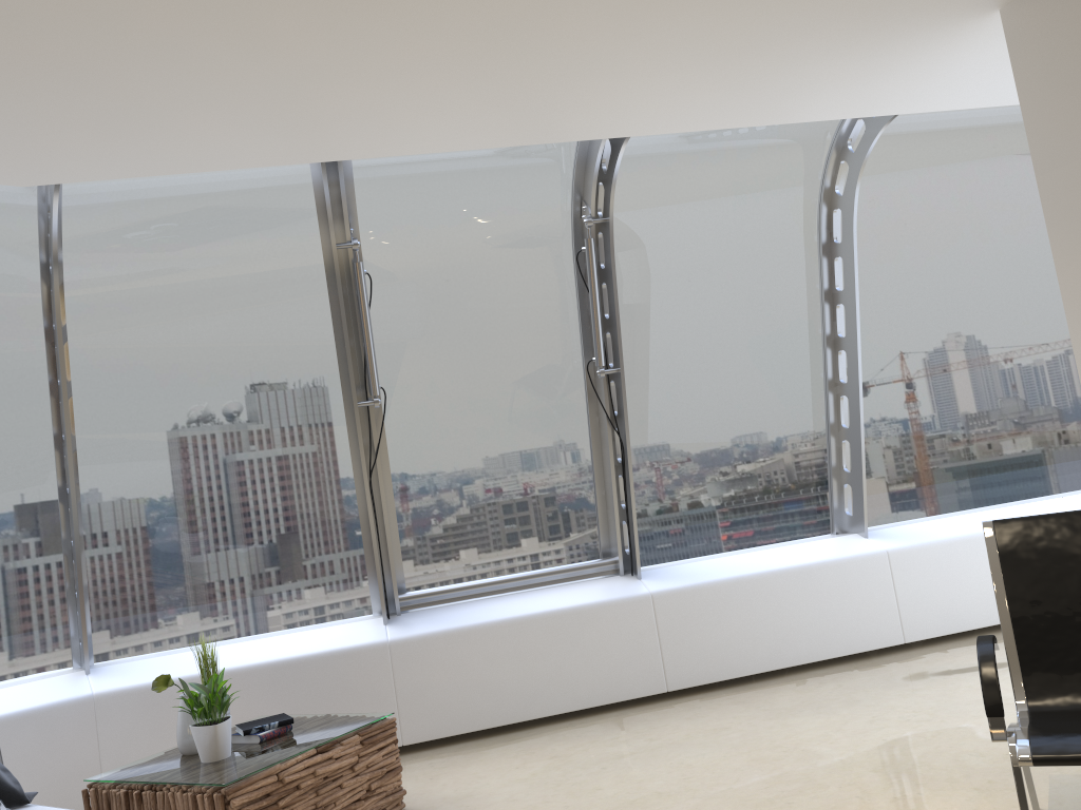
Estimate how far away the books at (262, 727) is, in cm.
416.4
